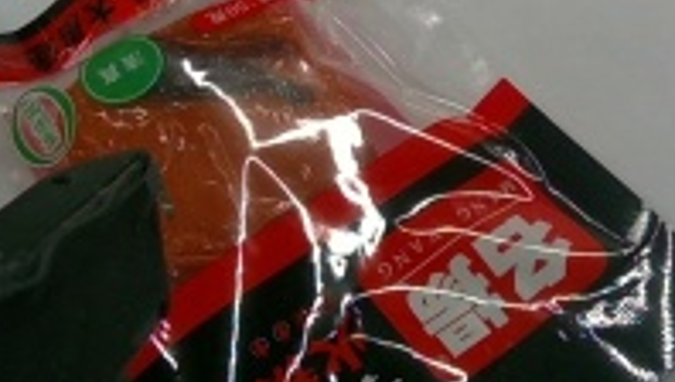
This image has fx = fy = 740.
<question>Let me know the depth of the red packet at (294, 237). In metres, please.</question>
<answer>0.147 metres</answer>
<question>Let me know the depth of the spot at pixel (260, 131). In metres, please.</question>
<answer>0.154 metres</answer>
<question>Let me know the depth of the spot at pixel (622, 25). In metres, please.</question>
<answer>0.180 metres</answer>
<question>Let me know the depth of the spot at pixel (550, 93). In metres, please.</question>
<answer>0.173 metres</answer>
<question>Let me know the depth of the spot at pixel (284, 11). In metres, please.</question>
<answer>0.168 metres</answer>
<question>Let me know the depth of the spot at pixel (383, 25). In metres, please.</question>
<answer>0.184 metres</answer>
